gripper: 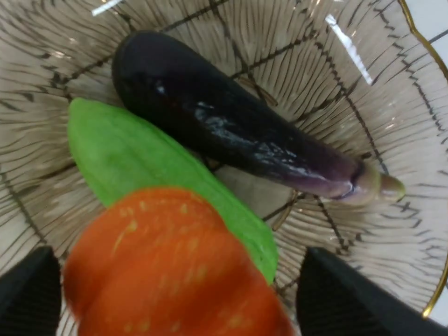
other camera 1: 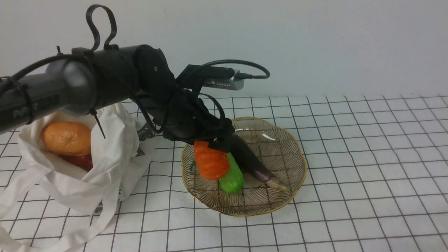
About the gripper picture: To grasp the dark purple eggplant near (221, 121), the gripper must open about 3.3 centimetres.
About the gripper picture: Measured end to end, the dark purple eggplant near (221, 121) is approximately 12.4 centimetres.
